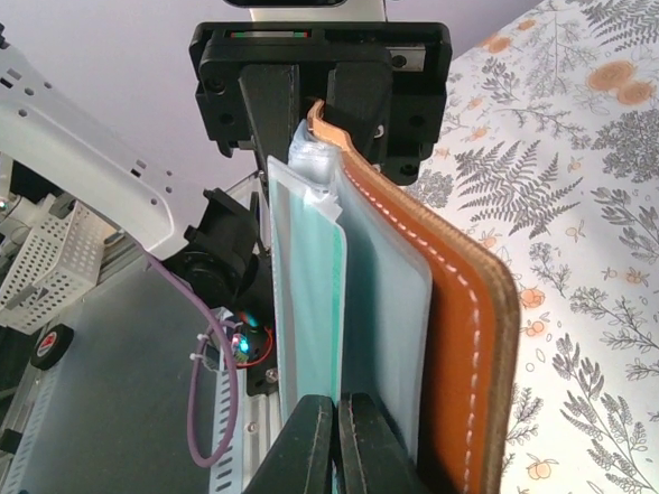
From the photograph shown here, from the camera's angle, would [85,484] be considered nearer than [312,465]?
No

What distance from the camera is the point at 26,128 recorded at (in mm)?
342

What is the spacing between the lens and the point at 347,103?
0.167 meters

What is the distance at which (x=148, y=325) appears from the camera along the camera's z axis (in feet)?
2.212

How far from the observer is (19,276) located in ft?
3.084

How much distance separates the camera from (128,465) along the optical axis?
1.695ft

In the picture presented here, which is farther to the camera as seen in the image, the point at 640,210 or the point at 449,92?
the point at 449,92

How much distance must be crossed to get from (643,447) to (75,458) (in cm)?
59.3

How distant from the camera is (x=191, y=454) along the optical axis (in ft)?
1.491

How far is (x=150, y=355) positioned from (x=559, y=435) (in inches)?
19.57

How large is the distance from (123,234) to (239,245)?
562mm

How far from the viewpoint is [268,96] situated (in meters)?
0.168

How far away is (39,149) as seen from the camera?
1.160 ft

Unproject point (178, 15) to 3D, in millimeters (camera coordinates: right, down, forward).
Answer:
(-190, -292, 605)

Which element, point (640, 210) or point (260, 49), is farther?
point (640, 210)

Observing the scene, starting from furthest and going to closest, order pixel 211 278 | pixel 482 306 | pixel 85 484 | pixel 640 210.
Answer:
1. pixel 85 484
2. pixel 211 278
3. pixel 640 210
4. pixel 482 306

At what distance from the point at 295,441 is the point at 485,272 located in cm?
3.7

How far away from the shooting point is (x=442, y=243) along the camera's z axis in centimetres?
6.3

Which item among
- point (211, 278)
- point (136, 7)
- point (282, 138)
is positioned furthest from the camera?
point (136, 7)

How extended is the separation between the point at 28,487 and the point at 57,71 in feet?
1.753

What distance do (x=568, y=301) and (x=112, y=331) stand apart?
63.5cm

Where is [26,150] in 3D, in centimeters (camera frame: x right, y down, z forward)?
(-22.4, -7.1, 35.4)

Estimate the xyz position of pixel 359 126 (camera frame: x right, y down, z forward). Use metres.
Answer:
(0.010, -0.041, 0.163)
